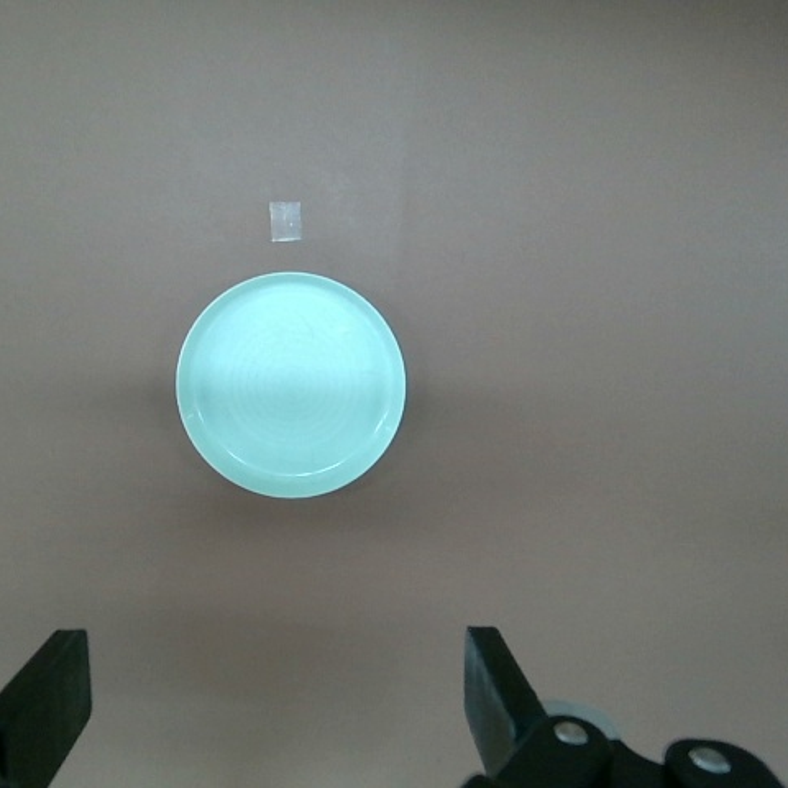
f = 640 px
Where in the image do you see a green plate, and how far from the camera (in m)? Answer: (291, 386), 0.527m
